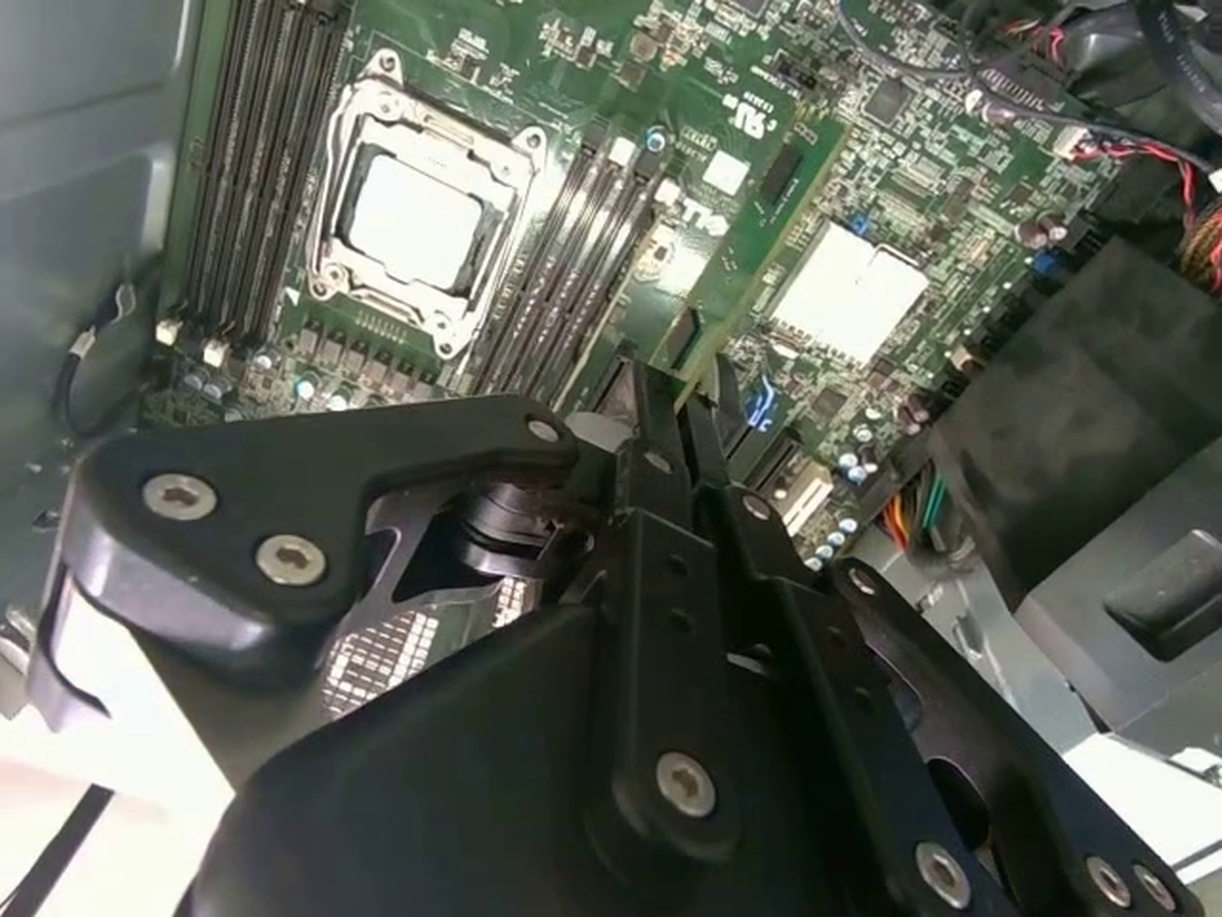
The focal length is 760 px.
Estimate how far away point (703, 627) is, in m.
0.087
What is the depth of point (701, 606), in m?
0.091
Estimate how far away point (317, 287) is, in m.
0.310
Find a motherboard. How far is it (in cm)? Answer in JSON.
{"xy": [451, 199], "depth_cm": 27.9}
